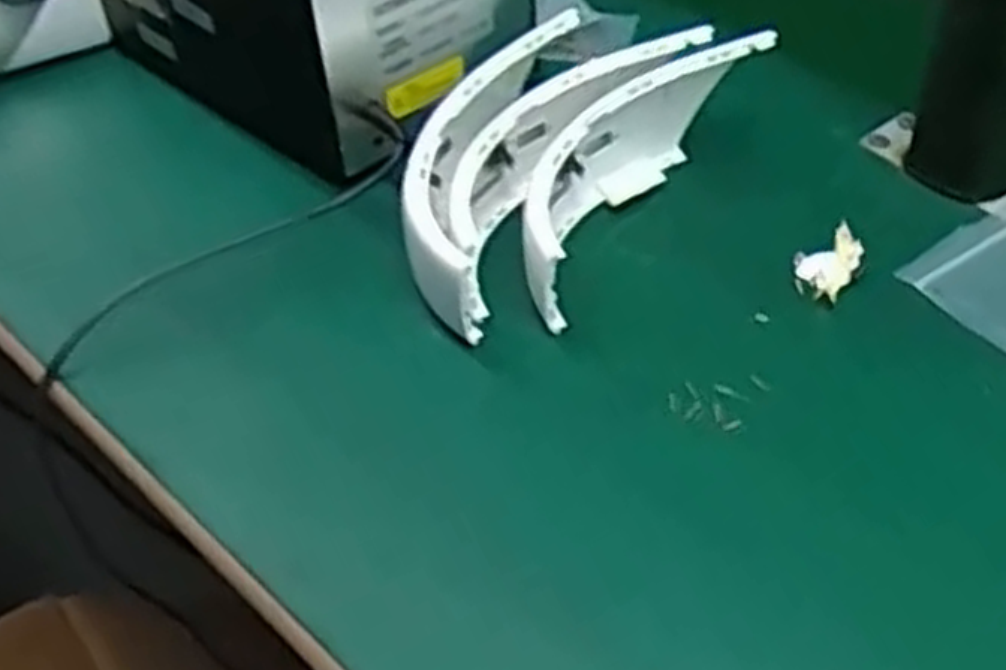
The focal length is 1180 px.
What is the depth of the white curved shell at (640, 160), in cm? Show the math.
Edge pixels: (770, 29), (545, 329)
Real size ≈ 16.3 cm
Size in pixels = √((770 - 545)² + (329 - 29)²) = 375 px
Distance = focal length × real size / size in pixels = 1180 × 16.3 / 375 = 51.3 cm
